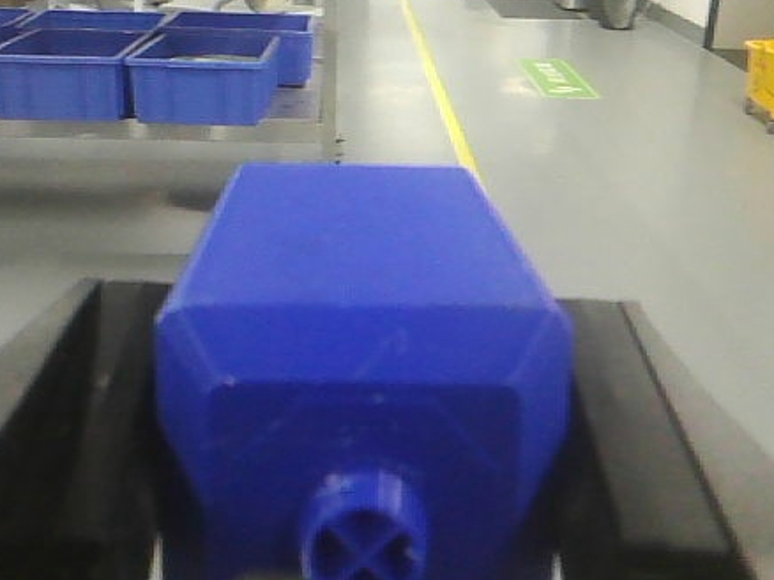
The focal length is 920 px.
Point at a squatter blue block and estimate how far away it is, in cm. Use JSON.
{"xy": [356, 289], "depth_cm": 9.1}
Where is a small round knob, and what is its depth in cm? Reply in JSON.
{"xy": [364, 547], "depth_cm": 8.2}
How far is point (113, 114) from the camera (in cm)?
222.0
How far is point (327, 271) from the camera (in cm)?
9.5
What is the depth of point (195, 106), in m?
2.207
